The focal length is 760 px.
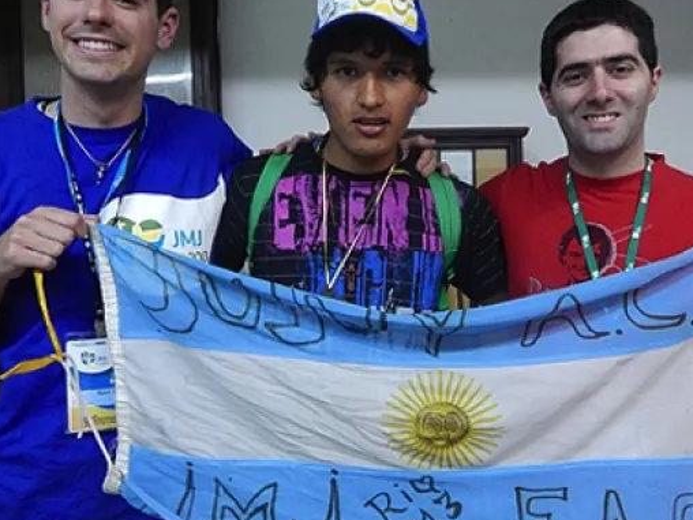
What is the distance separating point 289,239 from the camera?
1.26 metres

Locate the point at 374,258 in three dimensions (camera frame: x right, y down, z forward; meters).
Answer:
(0.05, 0.00, 1.24)

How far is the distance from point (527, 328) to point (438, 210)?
253 mm

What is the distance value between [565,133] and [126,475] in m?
0.94

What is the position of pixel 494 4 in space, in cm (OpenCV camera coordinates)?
(57, -98, 290)

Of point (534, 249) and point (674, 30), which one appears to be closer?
point (534, 249)

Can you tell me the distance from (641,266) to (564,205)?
0.72ft

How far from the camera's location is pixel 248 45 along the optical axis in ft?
9.42

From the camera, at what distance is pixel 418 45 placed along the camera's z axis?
1233 mm

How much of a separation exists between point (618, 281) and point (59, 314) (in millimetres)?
853

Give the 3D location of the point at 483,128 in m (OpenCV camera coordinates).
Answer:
(0.52, -0.50, 2.85)

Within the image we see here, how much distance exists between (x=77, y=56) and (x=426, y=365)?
0.71 meters

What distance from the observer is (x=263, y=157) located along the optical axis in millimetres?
1340

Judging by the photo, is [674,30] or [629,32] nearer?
[629,32]

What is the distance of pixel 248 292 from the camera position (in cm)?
117

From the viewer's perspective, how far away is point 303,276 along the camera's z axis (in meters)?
1.25

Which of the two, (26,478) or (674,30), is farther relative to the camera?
(674,30)

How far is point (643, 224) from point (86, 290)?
0.93 meters

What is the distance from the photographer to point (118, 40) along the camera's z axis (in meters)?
1.19

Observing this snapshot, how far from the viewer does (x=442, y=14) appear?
2.89 meters

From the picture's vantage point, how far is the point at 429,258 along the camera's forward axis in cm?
125
